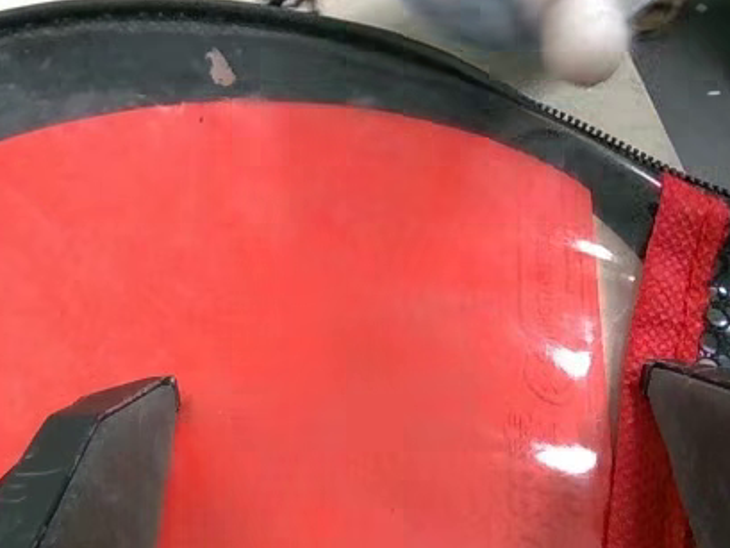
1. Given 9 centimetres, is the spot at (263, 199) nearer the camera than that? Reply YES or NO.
NO.
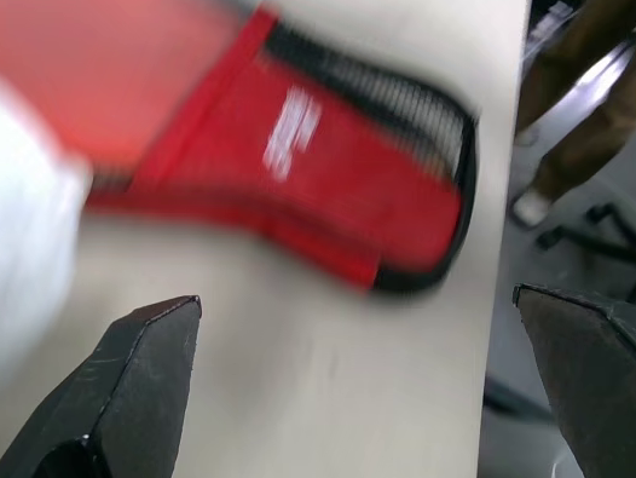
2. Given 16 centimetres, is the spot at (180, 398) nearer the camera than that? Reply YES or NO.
YES.
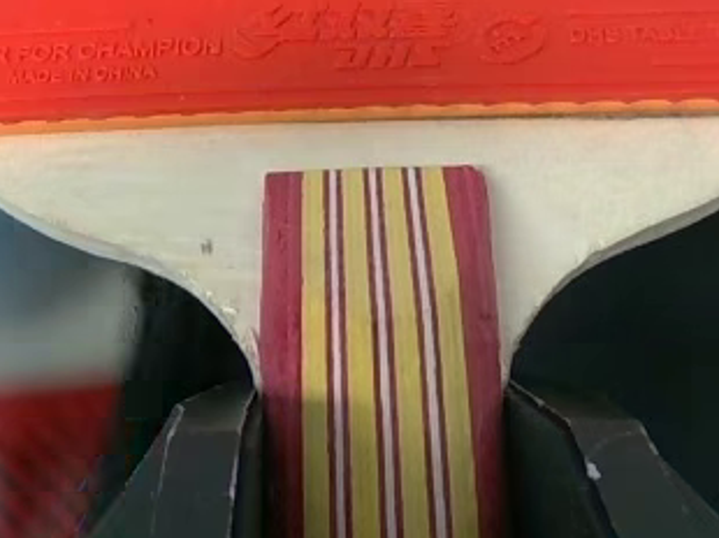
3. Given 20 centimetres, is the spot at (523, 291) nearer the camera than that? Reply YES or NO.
YES.
